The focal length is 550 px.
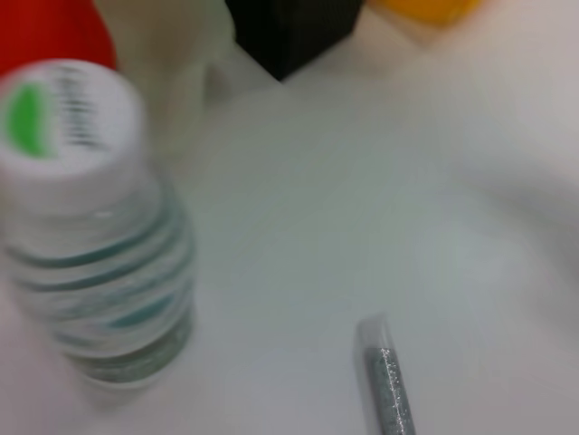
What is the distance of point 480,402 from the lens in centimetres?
28.4

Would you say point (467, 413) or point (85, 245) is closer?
point (85, 245)

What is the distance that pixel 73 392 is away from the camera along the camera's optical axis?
260mm

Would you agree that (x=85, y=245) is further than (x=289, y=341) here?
No

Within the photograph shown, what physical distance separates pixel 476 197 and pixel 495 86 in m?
0.09

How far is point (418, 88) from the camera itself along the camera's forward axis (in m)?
0.37

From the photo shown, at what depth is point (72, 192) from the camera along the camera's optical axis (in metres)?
0.12

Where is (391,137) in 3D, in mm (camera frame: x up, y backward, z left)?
(52, -350, -68)

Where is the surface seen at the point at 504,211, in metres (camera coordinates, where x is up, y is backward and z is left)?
(0.005, -0.337, -0.134)

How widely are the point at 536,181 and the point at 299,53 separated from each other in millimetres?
169

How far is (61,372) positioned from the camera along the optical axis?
26.3cm

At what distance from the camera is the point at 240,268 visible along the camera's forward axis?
0.30 m

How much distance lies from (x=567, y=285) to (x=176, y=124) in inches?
9.49

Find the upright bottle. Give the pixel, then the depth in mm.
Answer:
[86, 227], 132 mm

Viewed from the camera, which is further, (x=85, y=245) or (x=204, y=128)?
(x=204, y=128)

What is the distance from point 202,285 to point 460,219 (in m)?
0.16

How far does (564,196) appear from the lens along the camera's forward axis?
34.8 centimetres

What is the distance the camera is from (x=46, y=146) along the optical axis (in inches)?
4.53
